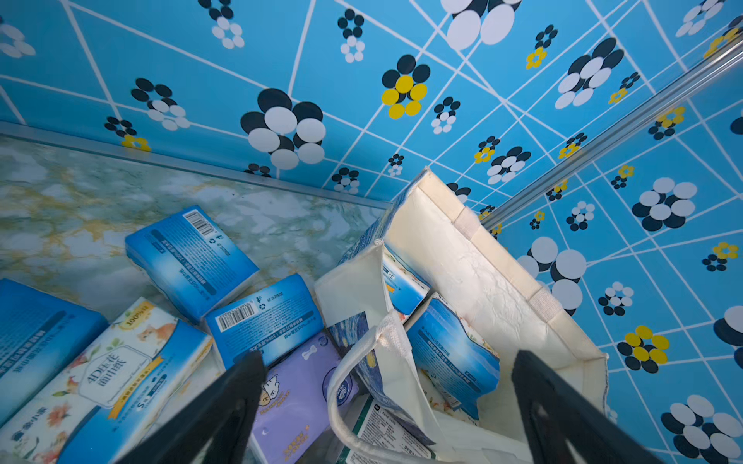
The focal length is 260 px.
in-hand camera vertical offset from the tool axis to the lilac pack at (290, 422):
Down: 27.2 cm.
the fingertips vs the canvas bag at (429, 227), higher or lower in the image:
Lower.
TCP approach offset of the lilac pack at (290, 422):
11.9 cm.
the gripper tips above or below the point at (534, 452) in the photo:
Above.
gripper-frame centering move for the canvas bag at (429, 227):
Right: 7.0 cm, then down: 10.2 cm.
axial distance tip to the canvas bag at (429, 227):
28.2 cm.
